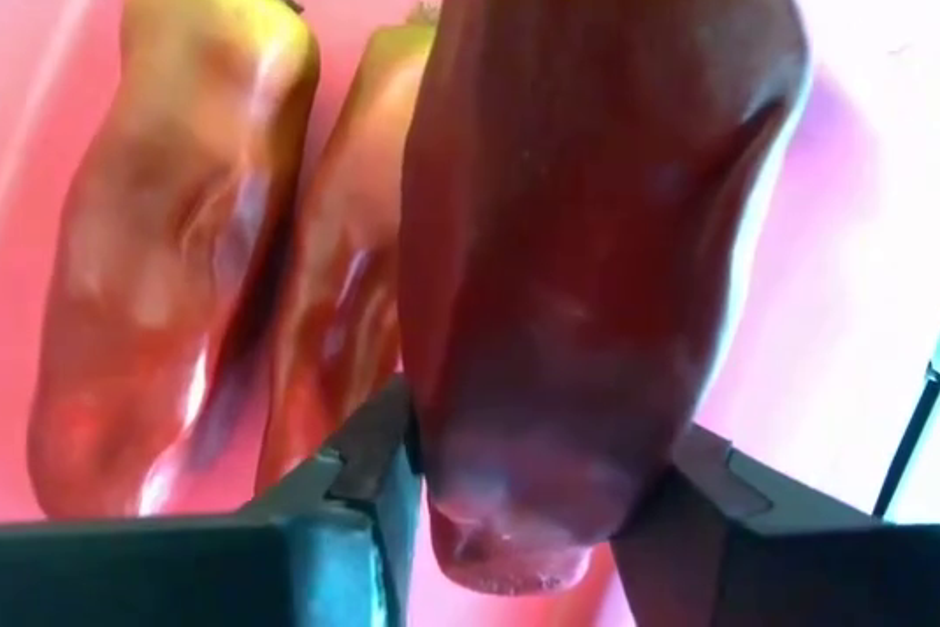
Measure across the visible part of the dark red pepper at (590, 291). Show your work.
Physical size ≈ 4.1 cm
Edge pixels: (400, 280), (742, 300)
Size in the image = √((742 − 400)² + (300 − 280)²) = 343 px
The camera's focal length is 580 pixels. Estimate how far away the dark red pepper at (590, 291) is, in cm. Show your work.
Depth = focal length × physical size / size in the image = 580 × 4.1 / 343 = 6.9 cm
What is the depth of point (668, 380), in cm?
6.9
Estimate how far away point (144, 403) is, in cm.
10.3
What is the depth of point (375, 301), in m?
0.109
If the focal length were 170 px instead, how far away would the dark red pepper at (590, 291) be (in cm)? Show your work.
Depth = focal length × physical size / size in the image = 170 × 4.1 / 343 = 2.0 cm
